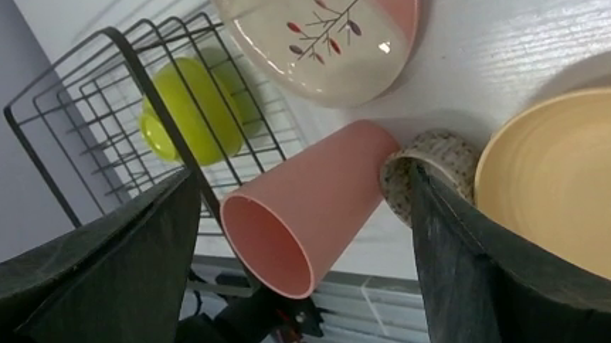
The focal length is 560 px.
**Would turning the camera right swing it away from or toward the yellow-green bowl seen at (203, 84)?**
Away from.

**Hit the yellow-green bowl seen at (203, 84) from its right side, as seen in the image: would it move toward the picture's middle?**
No.

